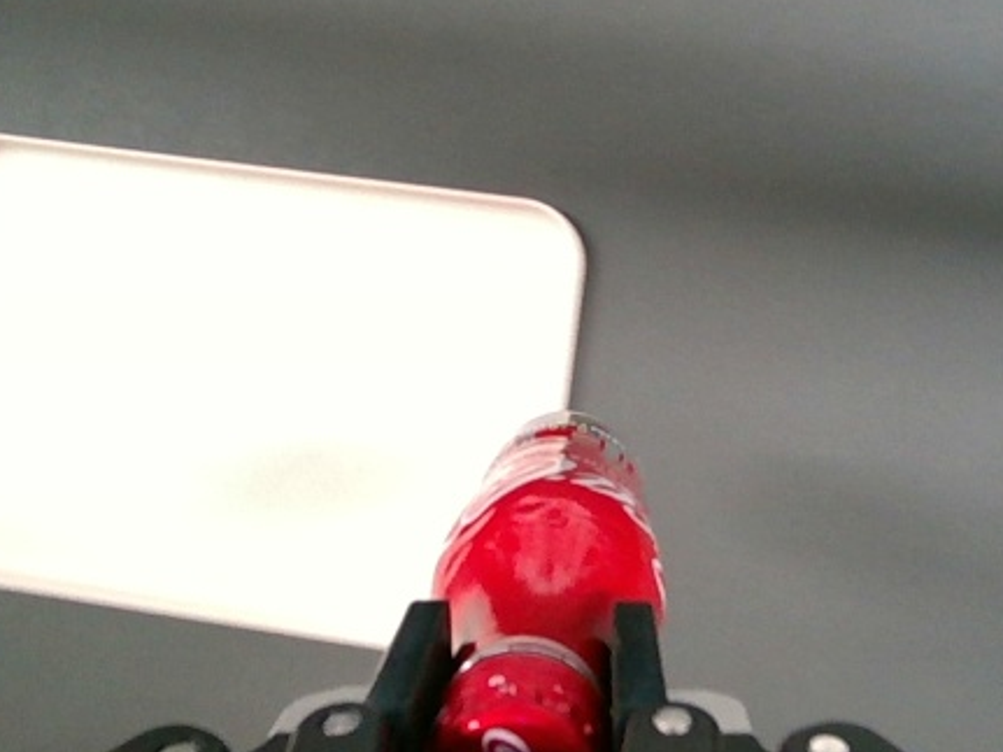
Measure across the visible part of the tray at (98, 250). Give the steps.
Physical size ≈ 26.9 cm
Opposite edges: (214, 621), (270, 169)
Apparent size = sqrt((270 - 214)^2 + (621 - 169)^2) = 455 px
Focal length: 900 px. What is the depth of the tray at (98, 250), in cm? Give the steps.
Distance from the camera = focal length * physical size / apparent size = 900 * 26.9 / 455 = 53.2 cm
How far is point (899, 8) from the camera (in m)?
0.50
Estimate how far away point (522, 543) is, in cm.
15.9
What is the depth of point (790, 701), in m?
0.52
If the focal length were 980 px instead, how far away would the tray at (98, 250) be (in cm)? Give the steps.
Distance from the camera = focal length * physical size / apparent size = 980 * 26.9 / 455 = 57.9 cm
